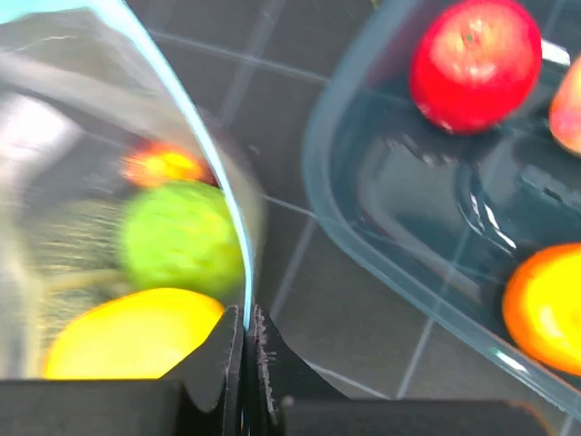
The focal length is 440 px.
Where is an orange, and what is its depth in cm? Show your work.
Location: (554, 305)
Opposite edges: (554, 247), (554, 367)
Span in the image = 367 − 247 = 120 px
Real span ≈ 7.2 cm
Depth = focal length × real span / span in the image = 440 × 7.2 / 120 = 26.4 cm
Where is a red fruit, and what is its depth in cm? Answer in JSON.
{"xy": [476, 67], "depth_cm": 26.2}
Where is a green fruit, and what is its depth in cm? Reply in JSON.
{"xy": [179, 244], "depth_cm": 23.2}
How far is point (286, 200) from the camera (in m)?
0.350
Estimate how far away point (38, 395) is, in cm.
3.4
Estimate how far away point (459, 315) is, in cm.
31.1
